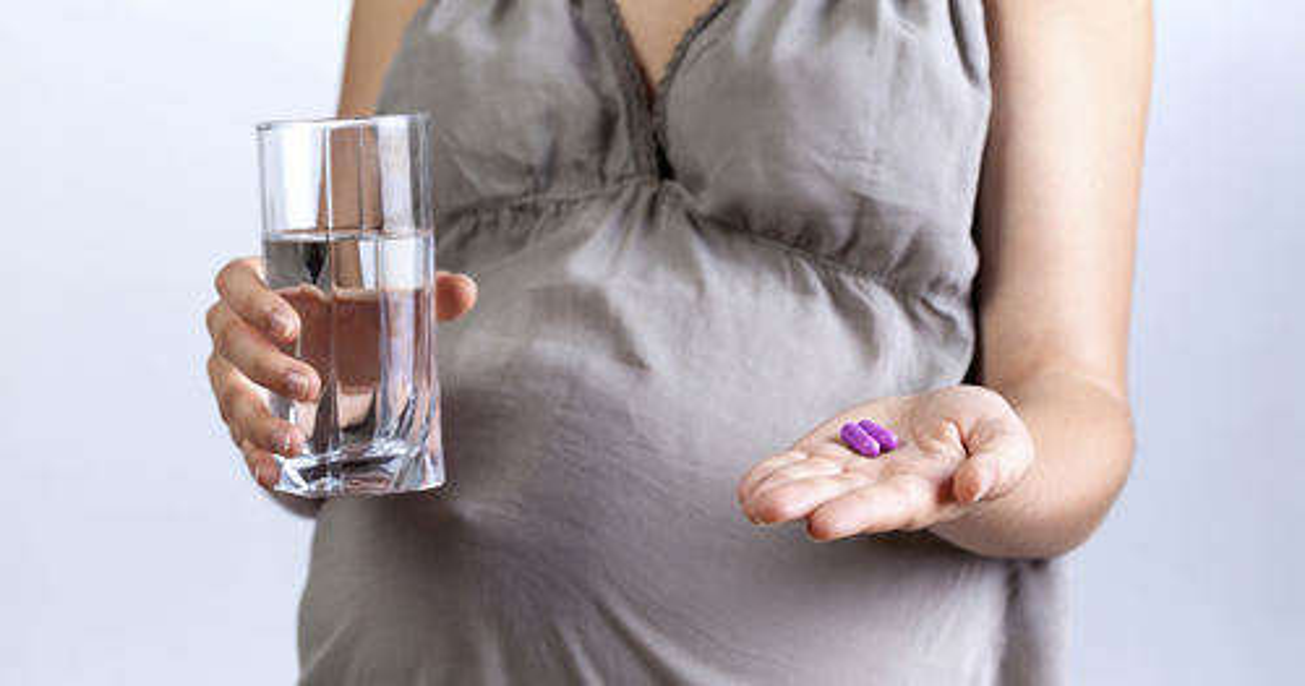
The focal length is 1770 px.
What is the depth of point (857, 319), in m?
0.80
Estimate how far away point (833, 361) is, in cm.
78.5
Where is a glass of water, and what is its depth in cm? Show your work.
Location: (356, 298)
Edges: (343, 121), (374, 494)
Apparent span = √((374 − 343)² + (494 − 121)²) = 374 px
True span ≈ 14.3 cm
Depth = focal length × true span ÷ apparent span = 1770 × 14.3 ÷ 374 = 67.7 cm
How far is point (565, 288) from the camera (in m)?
0.80
